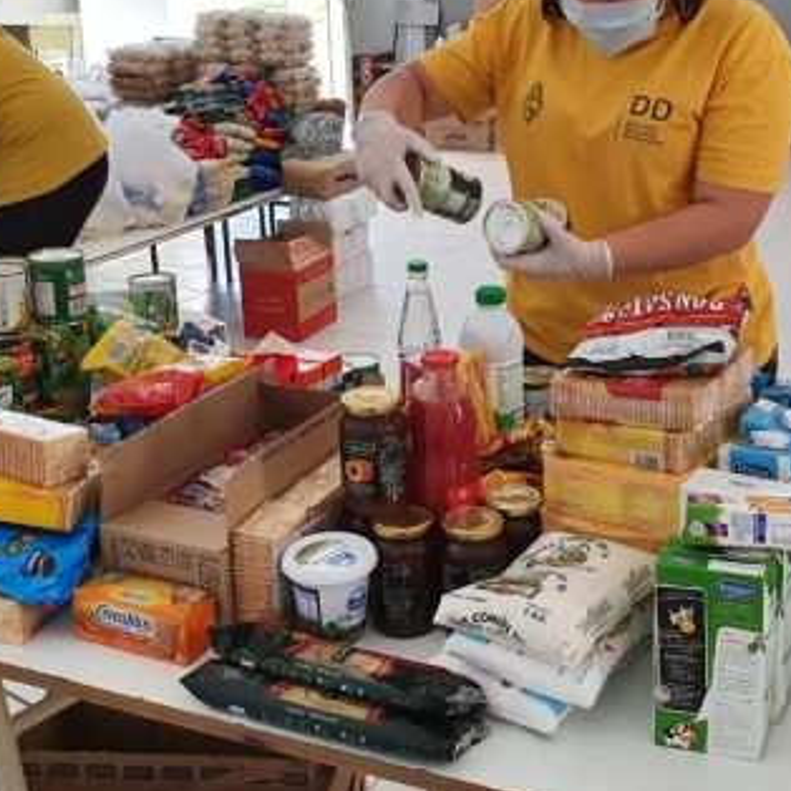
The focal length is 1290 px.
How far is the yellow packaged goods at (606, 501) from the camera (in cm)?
144.1
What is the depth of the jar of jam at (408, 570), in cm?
143.4
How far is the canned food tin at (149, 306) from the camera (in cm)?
203.3
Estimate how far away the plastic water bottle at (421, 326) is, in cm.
178.8
